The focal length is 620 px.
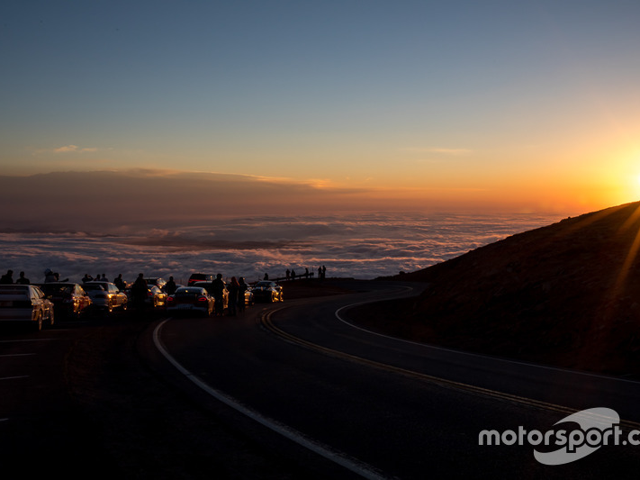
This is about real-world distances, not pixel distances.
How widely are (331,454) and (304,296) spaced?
47.9 meters

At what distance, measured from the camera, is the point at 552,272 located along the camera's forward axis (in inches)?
1014

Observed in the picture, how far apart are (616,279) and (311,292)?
40.7m

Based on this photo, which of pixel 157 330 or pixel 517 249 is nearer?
pixel 157 330

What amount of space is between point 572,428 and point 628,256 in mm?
18969

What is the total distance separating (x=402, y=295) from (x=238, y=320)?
2428cm

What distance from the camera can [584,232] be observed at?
30.3 meters

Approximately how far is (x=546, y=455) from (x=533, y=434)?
858mm

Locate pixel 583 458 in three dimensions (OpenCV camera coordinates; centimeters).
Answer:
(281, 233, 650)

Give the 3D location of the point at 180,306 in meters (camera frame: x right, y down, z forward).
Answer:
(-6.71, 3.21, 29.75)

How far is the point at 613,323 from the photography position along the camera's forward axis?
63.3 ft

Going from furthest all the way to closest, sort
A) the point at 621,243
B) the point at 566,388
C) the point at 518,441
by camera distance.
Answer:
the point at 621,243 → the point at 566,388 → the point at 518,441

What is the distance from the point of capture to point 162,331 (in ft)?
71.6

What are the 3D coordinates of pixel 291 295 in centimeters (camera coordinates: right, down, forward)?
(-261, 507, 5592)

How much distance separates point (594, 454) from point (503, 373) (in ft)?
21.8

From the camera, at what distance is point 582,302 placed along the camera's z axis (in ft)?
72.0

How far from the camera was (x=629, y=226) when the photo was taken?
2919 centimetres

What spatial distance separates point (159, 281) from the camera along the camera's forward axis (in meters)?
45.0

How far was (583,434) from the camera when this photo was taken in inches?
296

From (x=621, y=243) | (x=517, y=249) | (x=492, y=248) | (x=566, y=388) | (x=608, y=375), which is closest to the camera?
(x=566, y=388)

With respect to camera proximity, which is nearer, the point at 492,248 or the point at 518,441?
the point at 518,441

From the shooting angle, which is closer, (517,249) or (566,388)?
(566,388)

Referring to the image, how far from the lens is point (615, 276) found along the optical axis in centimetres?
2282
